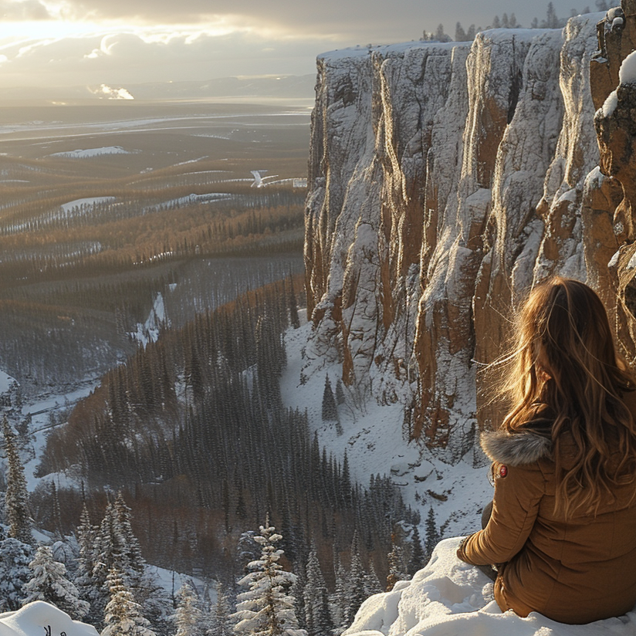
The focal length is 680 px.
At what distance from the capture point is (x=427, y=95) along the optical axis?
37.1 meters

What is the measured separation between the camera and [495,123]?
30.4m

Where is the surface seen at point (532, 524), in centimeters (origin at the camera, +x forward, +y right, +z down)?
(357, 114, 110)

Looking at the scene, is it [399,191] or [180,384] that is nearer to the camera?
[399,191]

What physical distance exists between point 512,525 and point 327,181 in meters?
45.6

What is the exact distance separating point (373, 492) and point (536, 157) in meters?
17.1

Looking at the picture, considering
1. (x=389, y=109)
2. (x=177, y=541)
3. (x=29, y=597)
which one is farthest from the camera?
(x=389, y=109)

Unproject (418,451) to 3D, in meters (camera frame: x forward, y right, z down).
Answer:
(33.99, 5.06, 6.68)

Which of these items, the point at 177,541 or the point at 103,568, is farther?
the point at 177,541

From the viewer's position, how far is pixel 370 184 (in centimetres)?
4285

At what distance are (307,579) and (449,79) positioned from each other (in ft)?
90.6

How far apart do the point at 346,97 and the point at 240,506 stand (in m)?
27.4

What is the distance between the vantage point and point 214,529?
32415 mm

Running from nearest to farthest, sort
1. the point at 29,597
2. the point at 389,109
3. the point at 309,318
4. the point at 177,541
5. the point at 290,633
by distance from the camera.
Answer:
the point at 290,633 < the point at 29,597 < the point at 177,541 < the point at 389,109 < the point at 309,318

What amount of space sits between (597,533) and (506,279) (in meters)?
25.0

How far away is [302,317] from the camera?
54421mm

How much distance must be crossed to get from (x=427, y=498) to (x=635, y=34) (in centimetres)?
2805

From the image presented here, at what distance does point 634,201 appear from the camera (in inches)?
180

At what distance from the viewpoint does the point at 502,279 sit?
27.8 metres

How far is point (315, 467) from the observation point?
3618 cm

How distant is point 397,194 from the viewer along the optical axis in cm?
3861

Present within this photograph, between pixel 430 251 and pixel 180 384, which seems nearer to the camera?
pixel 430 251

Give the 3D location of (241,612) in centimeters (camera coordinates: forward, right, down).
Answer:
(1370, -154, 592)
